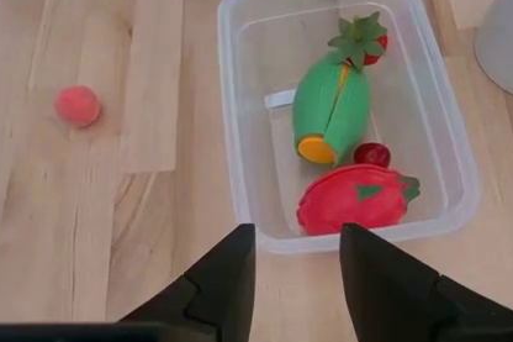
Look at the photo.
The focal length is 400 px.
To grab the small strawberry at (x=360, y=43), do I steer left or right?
Pretty sure it's right.

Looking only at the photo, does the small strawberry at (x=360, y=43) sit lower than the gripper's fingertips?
No.

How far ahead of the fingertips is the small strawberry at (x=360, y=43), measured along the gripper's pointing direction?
18.2 cm along the approach axis.

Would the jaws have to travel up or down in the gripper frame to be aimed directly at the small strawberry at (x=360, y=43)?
It's up in the gripper's frame.

